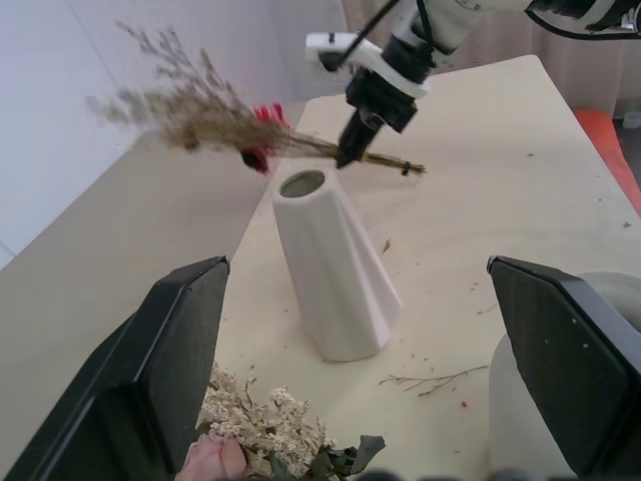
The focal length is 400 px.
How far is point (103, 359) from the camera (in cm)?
6.2
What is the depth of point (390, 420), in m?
0.266
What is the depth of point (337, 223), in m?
0.245
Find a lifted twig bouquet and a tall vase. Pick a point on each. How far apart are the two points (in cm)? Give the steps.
Lifted twig bouquet: at (198, 109), depth: about 34.7 cm
Tall vase: at (336, 269), depth: about 25.8 cm
Gap in the image plane: about 17.8 cm
Depth gap = 34.7 - 25.8 = 8.9 cm
Total distance = sqrt(gap in the image plane^2 + depth gap^2) = sqrt(17.8^2 + 8.9^2) = 19.9 cm
